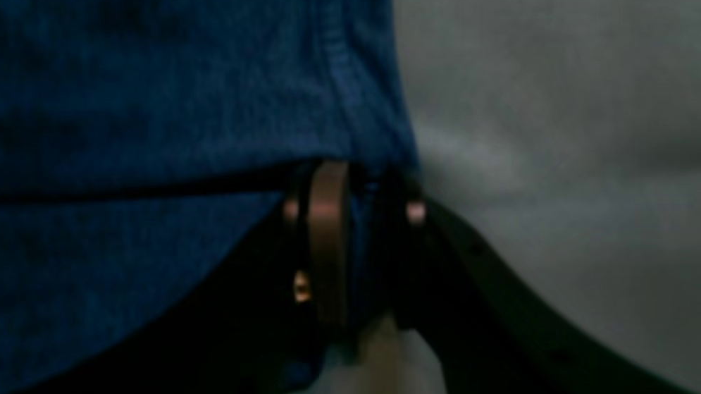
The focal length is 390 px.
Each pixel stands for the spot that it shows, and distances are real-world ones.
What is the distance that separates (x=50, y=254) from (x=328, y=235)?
0.082 metres

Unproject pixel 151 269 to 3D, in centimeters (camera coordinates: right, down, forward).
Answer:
(-5.5, 2.0, 10.9)

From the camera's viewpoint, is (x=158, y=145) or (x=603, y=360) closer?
(x=603, y=360)

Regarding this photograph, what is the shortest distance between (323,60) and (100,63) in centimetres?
6.0

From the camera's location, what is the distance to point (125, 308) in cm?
11.0

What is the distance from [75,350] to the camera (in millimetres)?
112

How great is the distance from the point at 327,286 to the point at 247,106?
0.053 m

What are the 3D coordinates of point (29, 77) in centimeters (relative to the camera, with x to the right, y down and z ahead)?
(-8.6, -3.2, 10.8)

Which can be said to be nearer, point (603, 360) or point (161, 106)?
point (603, 360)

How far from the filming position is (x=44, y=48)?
0.353ft

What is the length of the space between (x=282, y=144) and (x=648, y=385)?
9.0 cm

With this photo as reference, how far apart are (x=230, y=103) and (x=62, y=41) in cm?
4.8

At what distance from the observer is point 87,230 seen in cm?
10.9

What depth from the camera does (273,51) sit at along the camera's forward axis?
106 millimetres

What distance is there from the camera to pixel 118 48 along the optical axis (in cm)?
10.7

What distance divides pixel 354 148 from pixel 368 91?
1.5 centimetres

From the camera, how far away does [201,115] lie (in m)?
0.107

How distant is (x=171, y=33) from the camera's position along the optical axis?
0.351 feet

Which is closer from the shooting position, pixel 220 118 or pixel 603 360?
pixel 603 360

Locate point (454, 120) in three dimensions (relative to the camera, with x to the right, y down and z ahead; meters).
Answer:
(0.030, -0.022, 0.109)

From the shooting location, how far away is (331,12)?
0.339 feet
